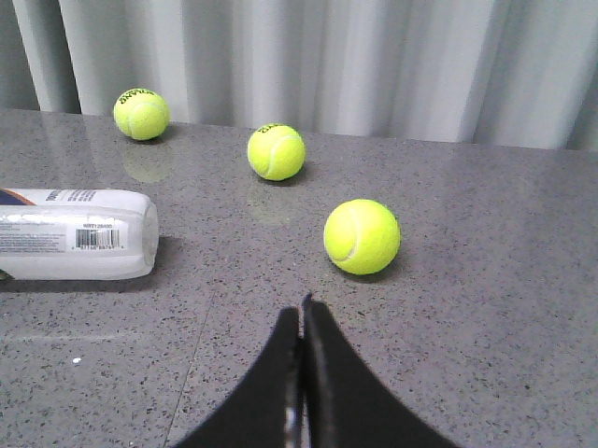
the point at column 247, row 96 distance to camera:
0.675 meters
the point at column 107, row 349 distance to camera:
0.332 meters
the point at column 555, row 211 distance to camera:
0.523 meters
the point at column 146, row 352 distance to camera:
0.331 meters
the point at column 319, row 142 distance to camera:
0.652 meters
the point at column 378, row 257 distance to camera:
0.383 meters
